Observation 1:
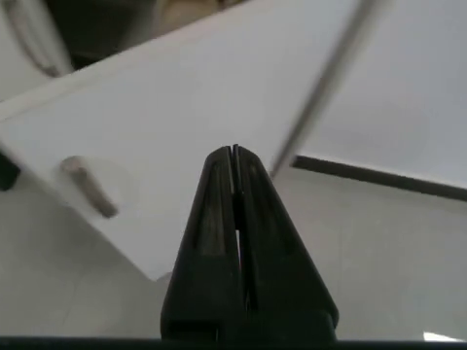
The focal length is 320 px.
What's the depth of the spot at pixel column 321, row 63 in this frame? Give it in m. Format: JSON {"estimate_m": 0.326}
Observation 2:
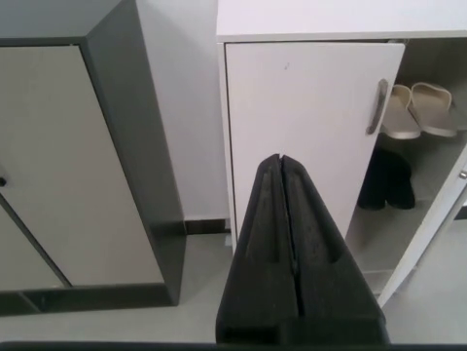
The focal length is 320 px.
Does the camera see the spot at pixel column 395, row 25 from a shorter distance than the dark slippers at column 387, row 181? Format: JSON {"estimate": true}
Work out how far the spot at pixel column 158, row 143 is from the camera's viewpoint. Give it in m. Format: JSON {"estimate_m": 0.866}
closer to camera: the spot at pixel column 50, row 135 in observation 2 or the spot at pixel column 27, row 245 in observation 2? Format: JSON {"estimate": "spot at pixel column 50, row 135 in observation 2"}
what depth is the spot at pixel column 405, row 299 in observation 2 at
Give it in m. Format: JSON {"estimate_m": 1.020}
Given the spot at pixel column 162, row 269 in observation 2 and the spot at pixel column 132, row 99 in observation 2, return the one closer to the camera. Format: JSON {"estimate": "spot at pixel column 132, row 99 in observation 2"}
